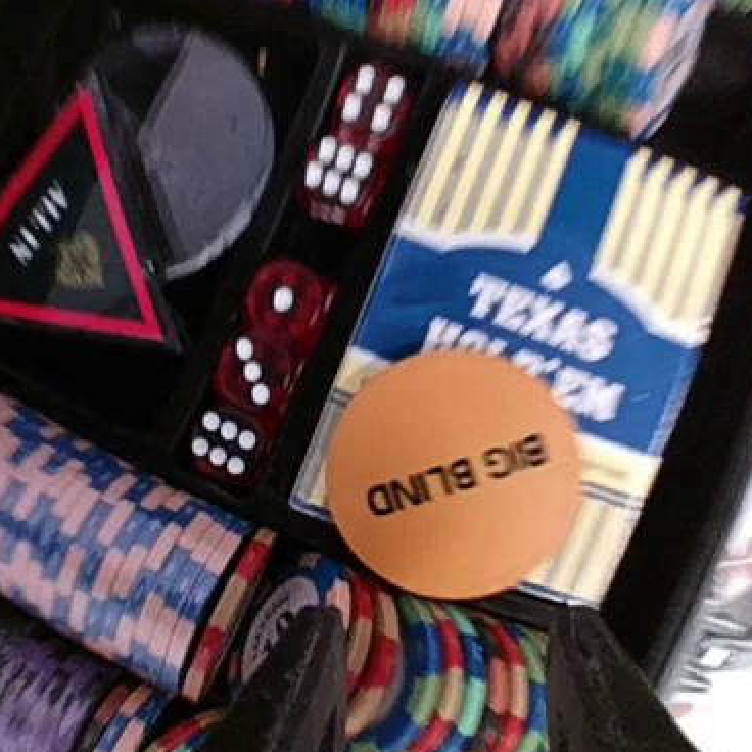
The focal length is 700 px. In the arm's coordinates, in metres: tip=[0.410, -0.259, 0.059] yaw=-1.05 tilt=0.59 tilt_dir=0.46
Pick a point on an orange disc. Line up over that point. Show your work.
Orange disc: pixel (454, 481)
Going straight down, the gripper lands at: (442, 582)
Error right in the picture ≈ 0.002 m
Error up in the picture ≈ 0.020 m
Picture right, in the arm's axes = (cos(yaw), sin(yaw)) = (cos(-1.05), sin(-1.05)) = (0.498, -0.867)
Picture up, in the arm's axes = (-sin(yaw), cos(yaw)) = (0.867, 0.498)
Move = error right × picture right + error up × picture up = 0.002 × (0.498, -0.867) + 0.020 × (0.867, 0.498) = (0.018, 0.008) m
New position = tip + move = (0.410, -0.259) + (0.018, 0.008) = (0.428, -0.251) m
Length of the move = √(0.018² + 0.008²) = 0.01970 m
Already lined up (within 0.02 m)? 0.01970 < 0.02, so yes
